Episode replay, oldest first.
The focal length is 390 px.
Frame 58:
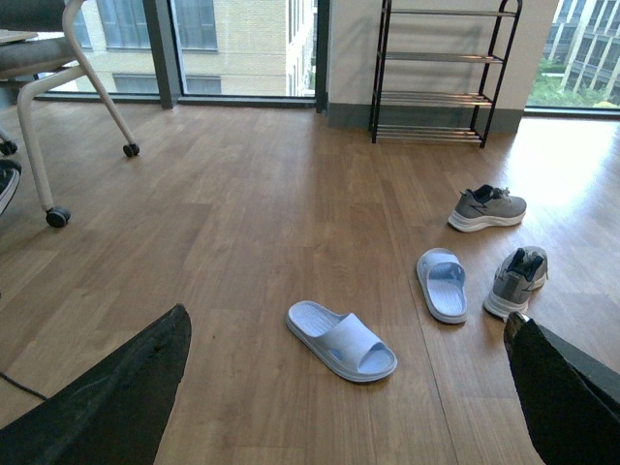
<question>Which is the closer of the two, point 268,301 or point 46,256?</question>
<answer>Point 268,301.</answer>
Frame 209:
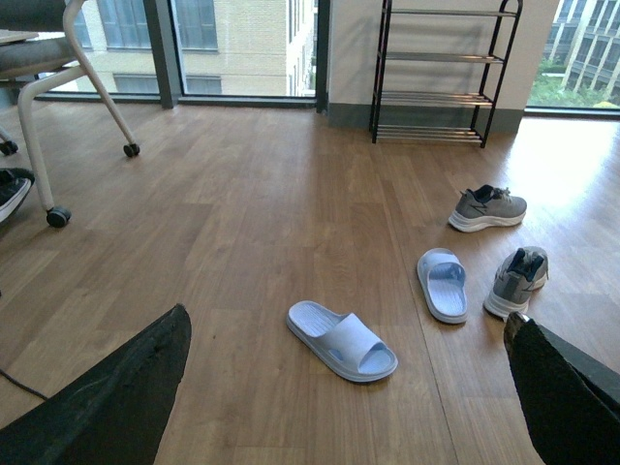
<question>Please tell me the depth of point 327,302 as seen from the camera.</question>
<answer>831 mm.</answer>
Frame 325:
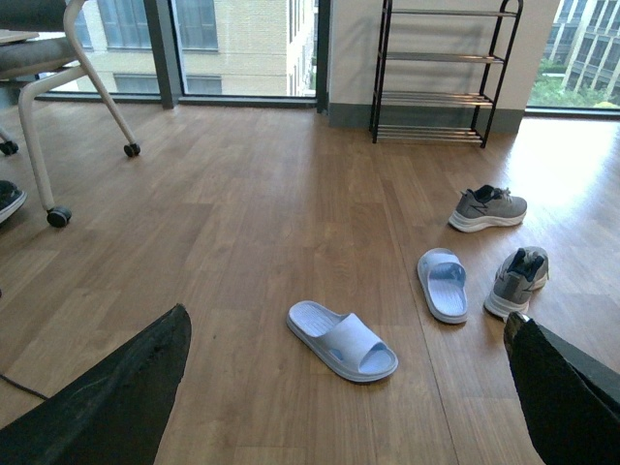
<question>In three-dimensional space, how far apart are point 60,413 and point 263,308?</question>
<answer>763 mm.</answer>
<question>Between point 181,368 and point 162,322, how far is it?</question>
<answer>15 mm.</answer>
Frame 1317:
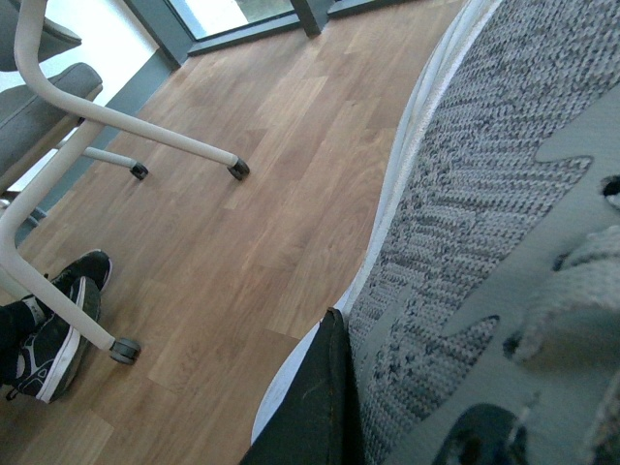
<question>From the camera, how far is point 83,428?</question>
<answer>714 mm.</answer>
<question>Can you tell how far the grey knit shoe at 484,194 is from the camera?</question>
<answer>71 mm.</answer>
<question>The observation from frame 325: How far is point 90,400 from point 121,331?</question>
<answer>771 mm.</answer>
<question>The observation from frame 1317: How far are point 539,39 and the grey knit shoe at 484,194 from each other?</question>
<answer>35 mm.</answer>
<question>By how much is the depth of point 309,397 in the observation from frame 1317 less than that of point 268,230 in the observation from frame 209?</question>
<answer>1024 mm.</answer>
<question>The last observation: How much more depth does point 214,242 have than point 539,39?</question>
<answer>778 mm.</answer>
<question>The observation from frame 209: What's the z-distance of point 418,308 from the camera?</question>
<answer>820 mm.</answer>
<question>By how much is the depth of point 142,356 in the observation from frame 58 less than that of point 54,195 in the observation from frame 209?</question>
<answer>1202 mm.</answer>
